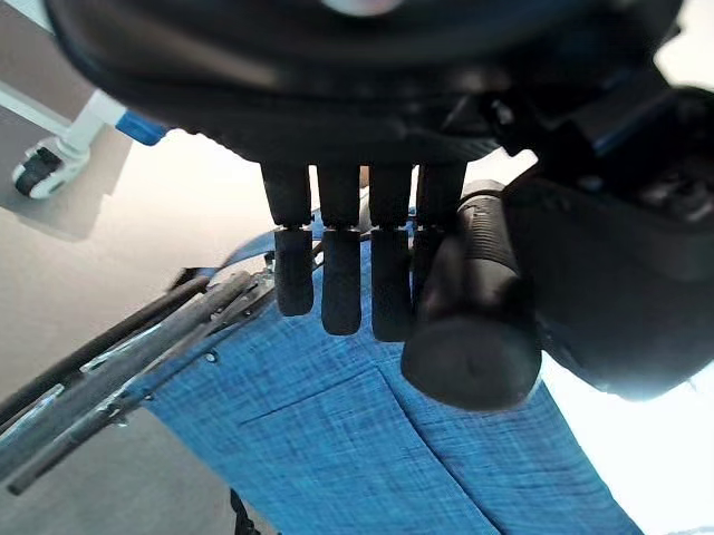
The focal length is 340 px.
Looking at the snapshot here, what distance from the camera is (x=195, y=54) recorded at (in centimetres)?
5.7

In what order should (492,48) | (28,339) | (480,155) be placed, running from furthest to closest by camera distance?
(28,339), (480,155), (492,48)

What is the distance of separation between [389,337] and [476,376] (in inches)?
1.33

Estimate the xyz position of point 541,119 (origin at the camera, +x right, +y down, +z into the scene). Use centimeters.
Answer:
(3.0, -2.9, 6.1)

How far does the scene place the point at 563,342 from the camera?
0.07m

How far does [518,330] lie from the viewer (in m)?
0.09

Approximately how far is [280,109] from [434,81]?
0.102ft

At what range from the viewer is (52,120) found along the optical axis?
56.9 cm

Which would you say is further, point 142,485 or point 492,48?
point 142,485

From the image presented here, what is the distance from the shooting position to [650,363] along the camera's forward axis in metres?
0.06

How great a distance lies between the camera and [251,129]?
75 millimetres

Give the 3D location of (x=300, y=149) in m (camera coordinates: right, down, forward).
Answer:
(-0.018, -0.033, 0.085)

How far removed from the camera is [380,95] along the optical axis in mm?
68

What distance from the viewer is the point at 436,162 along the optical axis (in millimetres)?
89

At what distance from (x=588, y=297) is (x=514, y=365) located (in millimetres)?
32

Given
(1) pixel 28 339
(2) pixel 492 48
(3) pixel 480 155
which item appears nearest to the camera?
(2) pixel 492 48

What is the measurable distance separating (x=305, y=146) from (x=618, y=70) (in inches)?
2.50

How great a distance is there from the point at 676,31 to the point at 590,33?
0.02 metres

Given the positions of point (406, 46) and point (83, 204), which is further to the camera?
point (83, 204)

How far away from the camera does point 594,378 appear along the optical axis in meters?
0.07

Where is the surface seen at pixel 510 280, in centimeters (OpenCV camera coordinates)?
(2.9, 0.0, 7.2)

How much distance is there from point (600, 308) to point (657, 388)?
1.8 cm

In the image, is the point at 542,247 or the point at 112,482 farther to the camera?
the point at 112,482
